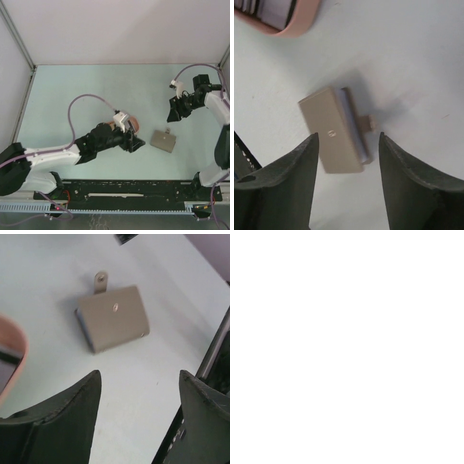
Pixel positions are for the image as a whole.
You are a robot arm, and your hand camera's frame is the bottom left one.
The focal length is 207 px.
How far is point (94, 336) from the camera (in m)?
0.279
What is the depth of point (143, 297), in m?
0.384
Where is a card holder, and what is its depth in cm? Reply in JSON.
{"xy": [112, 325], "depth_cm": 29.8}
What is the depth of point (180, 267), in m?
0.477
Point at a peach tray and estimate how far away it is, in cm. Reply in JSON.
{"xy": [16, 337], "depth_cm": 22.6}
